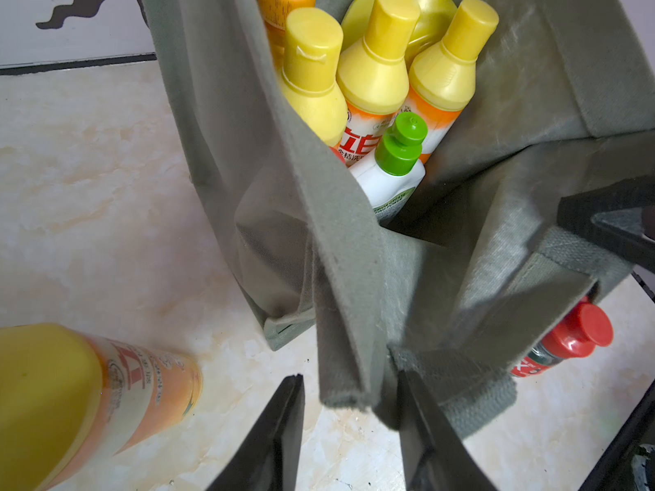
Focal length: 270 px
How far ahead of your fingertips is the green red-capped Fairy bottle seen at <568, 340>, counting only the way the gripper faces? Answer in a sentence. The approach depth from the fingertips to the green red-capped Fairy bottle seen at <568, 340> is about 0.047 m.
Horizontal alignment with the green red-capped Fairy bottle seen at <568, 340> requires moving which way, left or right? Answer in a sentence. Aligning the TCP with the green red-capped Fairy bottle seen at <568, 340> requires a shift to the right.
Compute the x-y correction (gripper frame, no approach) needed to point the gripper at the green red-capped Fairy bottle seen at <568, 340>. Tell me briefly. Go 0.121 m right and 0.028 m down.
